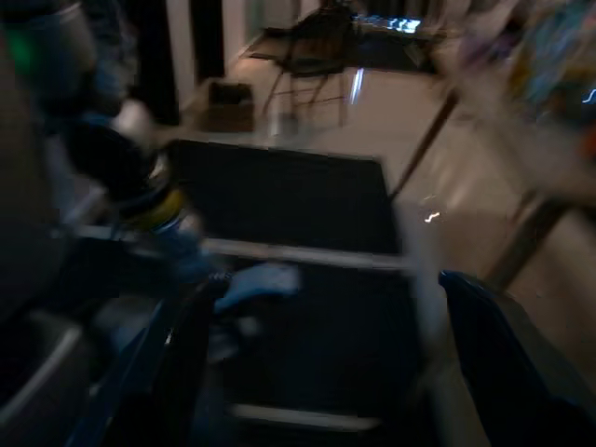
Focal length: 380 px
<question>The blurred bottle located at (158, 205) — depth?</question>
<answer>43.9 cm</answer>
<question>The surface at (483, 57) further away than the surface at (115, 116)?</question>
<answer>yes</answer>
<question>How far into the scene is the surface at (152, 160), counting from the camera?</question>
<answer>40.8 cm</answer>
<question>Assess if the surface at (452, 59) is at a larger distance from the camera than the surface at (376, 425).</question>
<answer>yes</answer>
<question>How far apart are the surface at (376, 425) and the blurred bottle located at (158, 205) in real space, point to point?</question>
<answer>84.1 cm</answer>
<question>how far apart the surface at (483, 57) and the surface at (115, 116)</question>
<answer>110.6 cm</answer>
